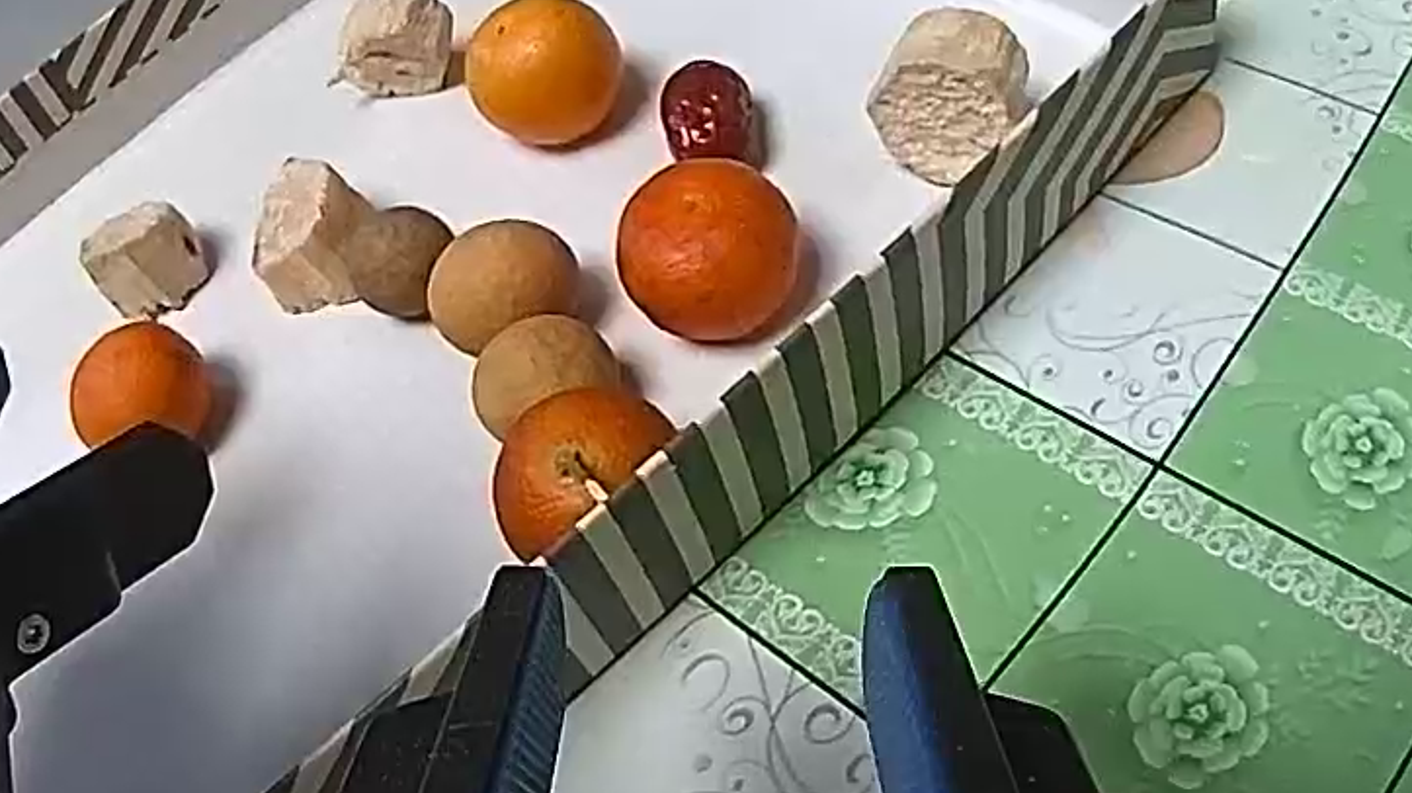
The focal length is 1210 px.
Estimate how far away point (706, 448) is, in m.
0.169
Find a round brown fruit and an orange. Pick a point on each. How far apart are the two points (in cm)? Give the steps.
Round brown fruit: at (504, 276), depth ≈ 21.5 cm
Orange: at (709, 241), depth ≈ 20.3 cm
Gap in the image plane ≈ 3.7 cm
Depth gap = 21.5 - 20.3 = 1.2 cm
Straight-line distance = sqrt(gap in the image plane^2 + depth gap^2) = sqrt(3.7^2 + 1.2^2) = 3.9 cm
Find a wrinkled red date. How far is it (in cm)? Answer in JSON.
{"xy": [709, 118], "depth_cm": 24.0}
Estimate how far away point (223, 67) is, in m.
0.323
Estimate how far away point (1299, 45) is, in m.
0.233
